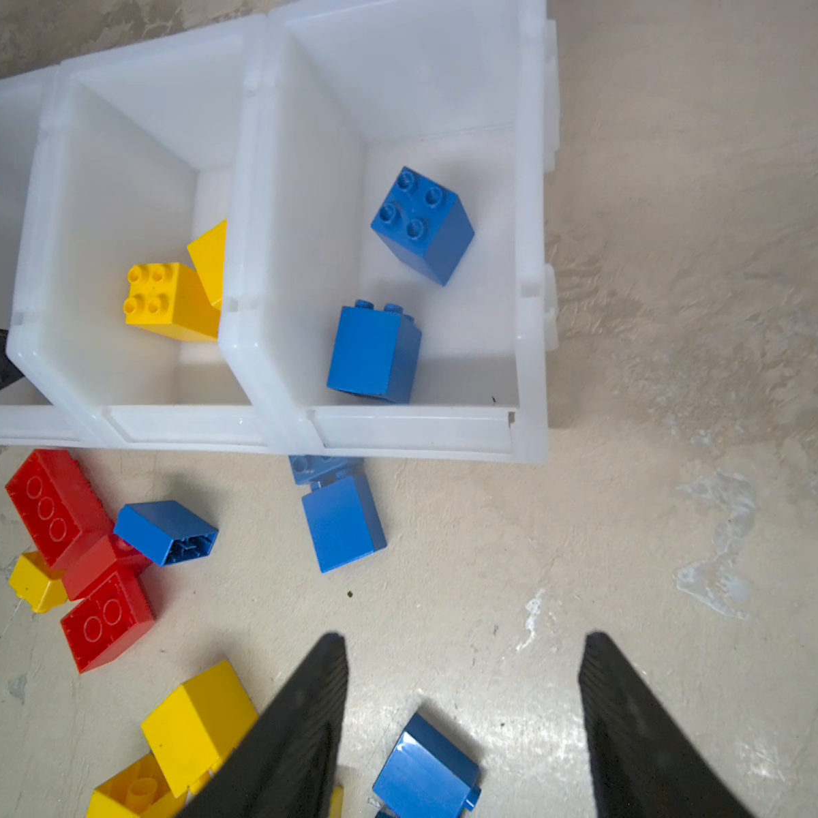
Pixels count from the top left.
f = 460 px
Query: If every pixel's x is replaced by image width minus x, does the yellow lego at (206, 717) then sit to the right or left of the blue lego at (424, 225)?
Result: right
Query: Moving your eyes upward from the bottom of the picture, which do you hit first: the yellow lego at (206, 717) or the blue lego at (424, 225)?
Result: the yellow lego
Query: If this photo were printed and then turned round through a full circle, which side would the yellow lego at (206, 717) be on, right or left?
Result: left
